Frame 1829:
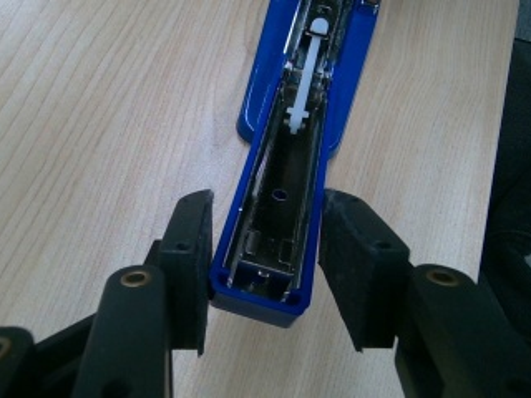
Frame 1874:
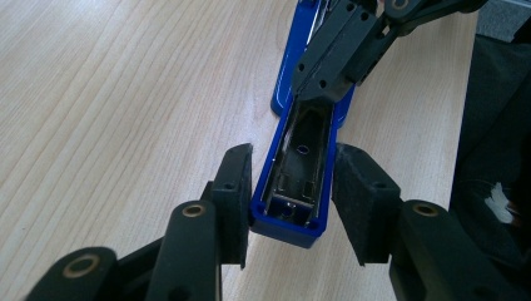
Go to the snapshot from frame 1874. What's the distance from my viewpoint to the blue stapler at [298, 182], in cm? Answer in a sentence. The blue stapler at [298, 182] sits about 8.4 cm away.
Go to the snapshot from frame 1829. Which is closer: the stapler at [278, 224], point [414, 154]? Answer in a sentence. Pretty sure it's the stapler at [278, 224].
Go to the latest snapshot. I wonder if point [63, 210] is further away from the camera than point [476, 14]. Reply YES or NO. NO
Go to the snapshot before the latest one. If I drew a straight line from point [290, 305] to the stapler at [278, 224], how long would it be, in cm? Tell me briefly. Around 2.1 cm.
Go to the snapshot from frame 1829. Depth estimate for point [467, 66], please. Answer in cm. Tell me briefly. Around 19.9 cm.
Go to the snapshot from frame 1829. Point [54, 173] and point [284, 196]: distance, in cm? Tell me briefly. 12.3 cm or so.
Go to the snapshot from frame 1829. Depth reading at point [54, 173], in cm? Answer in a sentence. Its depth is about 16.0 cm.
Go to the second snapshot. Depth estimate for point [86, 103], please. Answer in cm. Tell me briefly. Maybe 18.2 cm.
